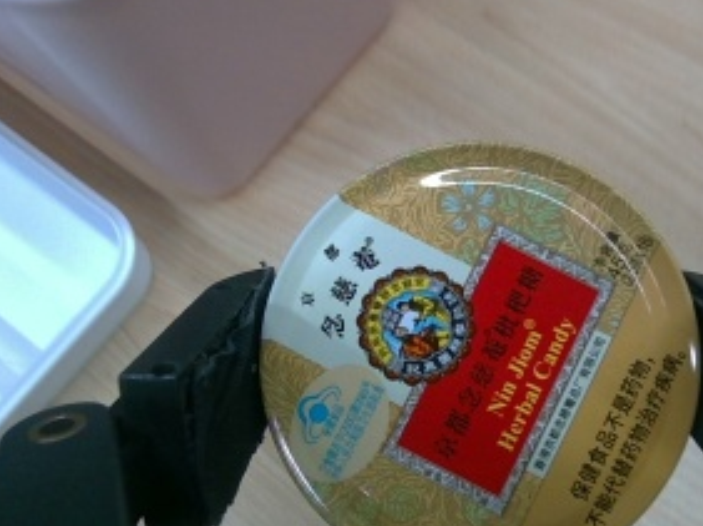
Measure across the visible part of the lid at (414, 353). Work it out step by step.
True size: about 6.4 cm
Endpoints: (263, 353), (696, 353)
Apparent size = 696 - 263 = 433 px
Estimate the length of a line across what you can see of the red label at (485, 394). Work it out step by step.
True size: about 3.3 cm
Endpoints: (449, 469), (549, 266)
Apparent size = sqrt((549 - 449)^2 + (469 - 266)^2) = 226 px
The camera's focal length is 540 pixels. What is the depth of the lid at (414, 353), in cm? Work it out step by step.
Distance = focal length * true size / apparent size = 540 * 6.4 / 433 = 8.0 cm
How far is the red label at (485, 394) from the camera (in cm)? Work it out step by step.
Distance = focal length * true size / apparent size = 540 * 3.3 / 226 = 7.9 cm
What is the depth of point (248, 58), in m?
0.193
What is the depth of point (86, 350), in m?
0.224
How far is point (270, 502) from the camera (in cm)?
21.2
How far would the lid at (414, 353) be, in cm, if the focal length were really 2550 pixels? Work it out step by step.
Distance = focal length * true size / apparent size = 2550 * 6.4 / 433 = 37.7 cm
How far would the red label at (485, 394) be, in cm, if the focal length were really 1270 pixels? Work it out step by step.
Distance = focal length * true size / apparent size = 1270 * 3.3 / 226 = 18.5 cm
